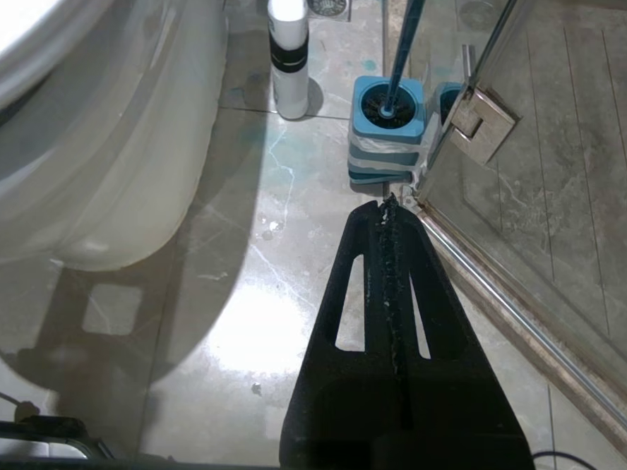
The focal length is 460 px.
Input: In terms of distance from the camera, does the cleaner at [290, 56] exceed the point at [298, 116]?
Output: Nope.
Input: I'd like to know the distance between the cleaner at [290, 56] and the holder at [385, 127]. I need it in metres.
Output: It's about 0.176 metres.
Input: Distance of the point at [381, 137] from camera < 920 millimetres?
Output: Yep.
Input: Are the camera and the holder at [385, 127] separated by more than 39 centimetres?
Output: Yep.
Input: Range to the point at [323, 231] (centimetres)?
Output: It's 74.7 centimetres away.
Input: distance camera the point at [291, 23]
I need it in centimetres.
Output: The depth is 62.1 centimetres.
